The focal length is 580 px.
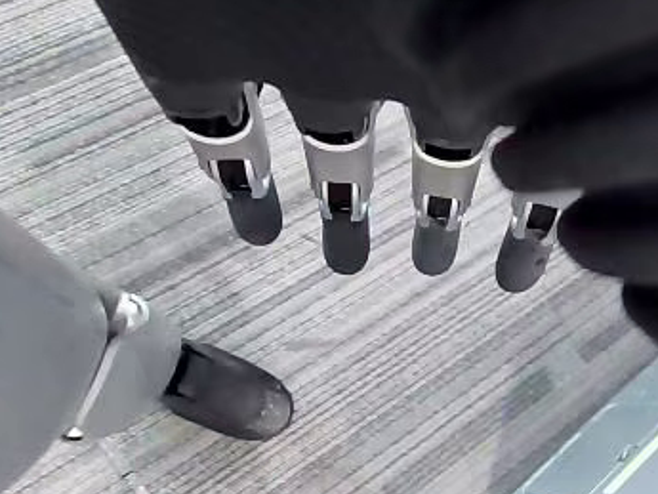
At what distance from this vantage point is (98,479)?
51.2 centimetres

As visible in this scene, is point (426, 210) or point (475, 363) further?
point (475, 363)

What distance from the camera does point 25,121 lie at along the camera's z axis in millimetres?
584

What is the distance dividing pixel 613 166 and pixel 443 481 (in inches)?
21.82

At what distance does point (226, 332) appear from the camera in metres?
0.55

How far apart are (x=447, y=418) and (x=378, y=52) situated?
0.54 metres

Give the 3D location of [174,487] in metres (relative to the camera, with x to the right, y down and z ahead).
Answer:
(-0.135, 0.211, 0.515)

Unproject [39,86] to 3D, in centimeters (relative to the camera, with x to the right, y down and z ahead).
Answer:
(-24.5, -13.3, 59.4)

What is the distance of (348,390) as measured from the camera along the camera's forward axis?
1.807ft

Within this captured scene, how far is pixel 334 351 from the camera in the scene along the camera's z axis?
0.56 meters

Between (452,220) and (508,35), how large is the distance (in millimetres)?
114

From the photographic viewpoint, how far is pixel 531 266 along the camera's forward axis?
151 mm

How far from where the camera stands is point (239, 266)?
1.858 feet

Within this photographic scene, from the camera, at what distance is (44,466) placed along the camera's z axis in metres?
0.51

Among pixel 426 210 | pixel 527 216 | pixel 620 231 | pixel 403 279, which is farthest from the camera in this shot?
pixel 403 279

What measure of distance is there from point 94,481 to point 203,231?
0.23m

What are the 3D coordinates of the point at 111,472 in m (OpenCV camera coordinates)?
(-0.183, 0.193, 0.515)

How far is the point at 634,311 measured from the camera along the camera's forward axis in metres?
0.07

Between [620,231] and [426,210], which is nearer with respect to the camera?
[620,231]

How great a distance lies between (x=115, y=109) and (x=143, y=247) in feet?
0.42

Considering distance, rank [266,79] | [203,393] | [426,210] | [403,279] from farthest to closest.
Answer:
[403,279]
[203,393]
[426,210]
[266,79]

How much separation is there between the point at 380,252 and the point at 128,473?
0.30 metres

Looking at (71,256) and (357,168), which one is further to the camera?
(71,256)
